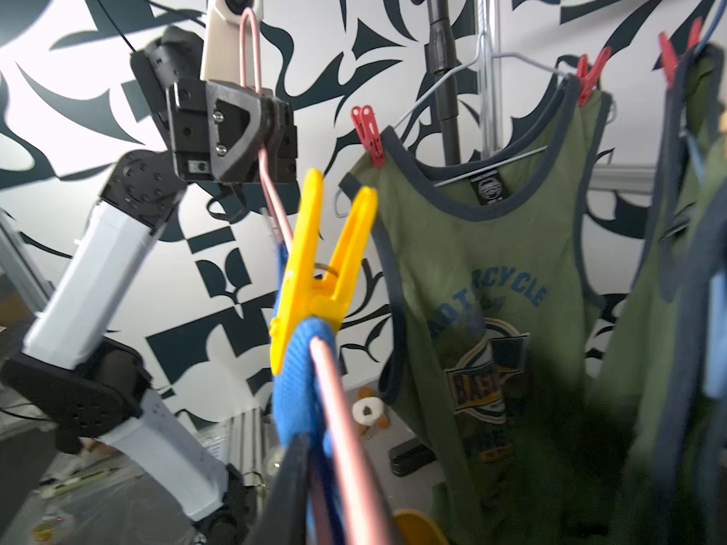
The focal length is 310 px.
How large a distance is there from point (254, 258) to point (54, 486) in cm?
74.0

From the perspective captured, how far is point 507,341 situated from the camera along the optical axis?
0.45 meters

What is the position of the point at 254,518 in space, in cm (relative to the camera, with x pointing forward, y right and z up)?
(6.3, -2.4, -4.9)

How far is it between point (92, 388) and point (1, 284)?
1.556ft

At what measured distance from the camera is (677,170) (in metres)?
0.27

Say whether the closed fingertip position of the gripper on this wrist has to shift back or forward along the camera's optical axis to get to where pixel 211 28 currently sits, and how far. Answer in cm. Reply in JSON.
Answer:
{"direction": "forward", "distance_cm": 12.3}

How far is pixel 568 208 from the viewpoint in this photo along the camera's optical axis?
1.302ft

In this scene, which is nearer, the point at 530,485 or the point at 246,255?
the point at 530,485

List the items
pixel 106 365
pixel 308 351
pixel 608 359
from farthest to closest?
pixel 608 359, pixel 106 365, pixel 308 351

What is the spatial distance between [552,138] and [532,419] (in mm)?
369

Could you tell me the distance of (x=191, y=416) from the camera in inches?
29.59

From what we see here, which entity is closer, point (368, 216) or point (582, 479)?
point (368, 216)

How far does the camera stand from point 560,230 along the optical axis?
16.15 inches

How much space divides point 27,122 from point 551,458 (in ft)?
3.18

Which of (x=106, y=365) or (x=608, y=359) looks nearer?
(x=106, y=365)

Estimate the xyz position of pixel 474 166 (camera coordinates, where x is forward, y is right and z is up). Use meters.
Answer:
(0.378, 0.129, 0.118)

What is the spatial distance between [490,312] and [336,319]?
0.38 metres

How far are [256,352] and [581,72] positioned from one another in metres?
0.76

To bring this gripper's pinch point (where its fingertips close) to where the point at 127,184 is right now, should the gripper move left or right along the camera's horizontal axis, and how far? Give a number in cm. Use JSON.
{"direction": "left", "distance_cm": 23.0}

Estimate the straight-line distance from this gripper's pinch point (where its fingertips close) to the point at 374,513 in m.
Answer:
0.05

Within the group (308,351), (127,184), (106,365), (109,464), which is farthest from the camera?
(109,464)

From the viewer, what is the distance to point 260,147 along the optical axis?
203mm

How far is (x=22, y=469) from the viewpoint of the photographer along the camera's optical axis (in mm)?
763

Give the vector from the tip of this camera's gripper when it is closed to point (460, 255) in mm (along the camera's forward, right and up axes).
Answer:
(271, 118, 70)

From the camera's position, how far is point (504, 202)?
37.5cm

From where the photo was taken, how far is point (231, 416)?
0.79 m

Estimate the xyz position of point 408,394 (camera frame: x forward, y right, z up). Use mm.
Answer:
(389, 54, -144)
